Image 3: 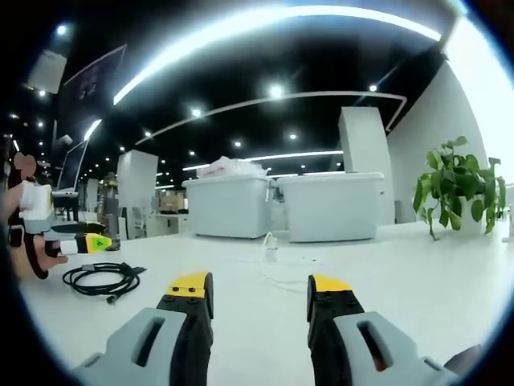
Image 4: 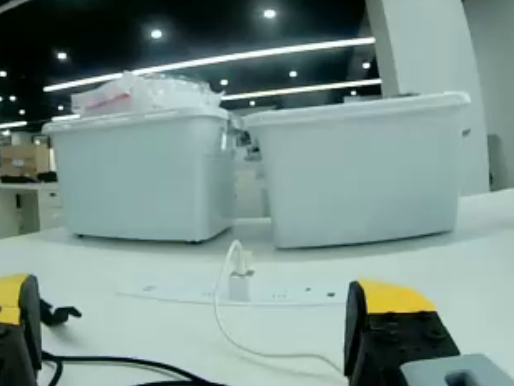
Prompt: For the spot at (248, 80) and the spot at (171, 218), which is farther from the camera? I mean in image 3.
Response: the spot at (171, 218)

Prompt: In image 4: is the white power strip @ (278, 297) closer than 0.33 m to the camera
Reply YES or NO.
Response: NO

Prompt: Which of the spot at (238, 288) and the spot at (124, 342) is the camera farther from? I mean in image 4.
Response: the spot at (238, 288)

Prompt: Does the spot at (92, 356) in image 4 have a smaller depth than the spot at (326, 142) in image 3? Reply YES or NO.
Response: YES

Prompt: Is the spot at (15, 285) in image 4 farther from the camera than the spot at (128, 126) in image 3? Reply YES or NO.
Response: NO

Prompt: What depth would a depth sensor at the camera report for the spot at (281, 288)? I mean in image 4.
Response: 0.4 m

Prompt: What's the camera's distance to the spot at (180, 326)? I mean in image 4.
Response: 0.3 m

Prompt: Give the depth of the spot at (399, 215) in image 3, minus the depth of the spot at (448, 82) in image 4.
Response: 0.5 m

